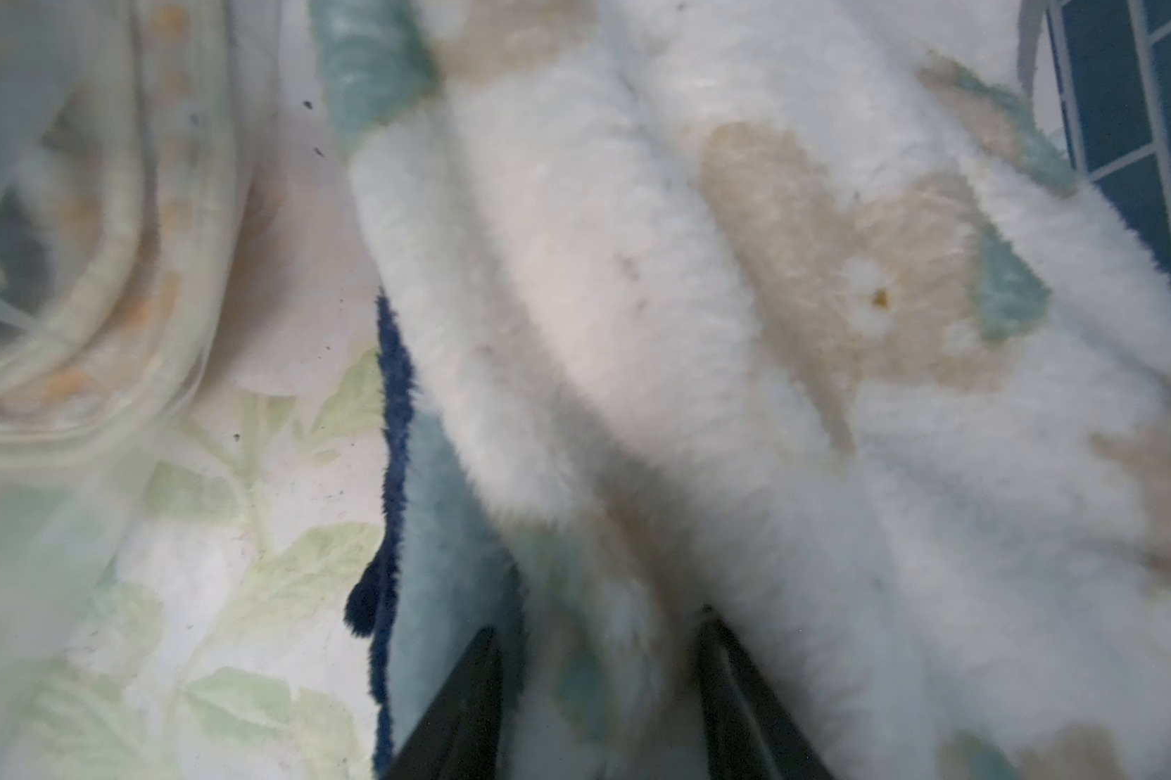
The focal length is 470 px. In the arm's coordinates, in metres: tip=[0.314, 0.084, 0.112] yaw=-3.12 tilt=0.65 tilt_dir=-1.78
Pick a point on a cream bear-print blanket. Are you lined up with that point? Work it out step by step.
Cream bear-print blanket: at (823, 382)
Going straight down, the gripper lands at: (545, 547)
Offset right in the image ≈ 0.048 m
Offset up in the image ≈ 0.049 m
Image right, in the arm's axes = (cos(yaw), sin(yaw)) = (cos(-3.12), sin(-3.12)) = (-1.000, -0.022)
Image up, in the arm's axes = (-sin(yaw), cos(yaw)) = (0.022, -1.000)
Move = offset right × image right + offset up × image up = 0.048 × (-1.000, -0.022) + 0.049 × (0.022, -1.000) = (-0.047, -0.050) m
Target = tip + move = (0.314, 0.084) + (-0.047, -0.050) = (0.267, 0.034) m
Length of the move = √((-0.047)² + (-0.050)²) = 0.069 m
Lined up (within 0.02 m)? 0.069 ≥ 0.02, so no
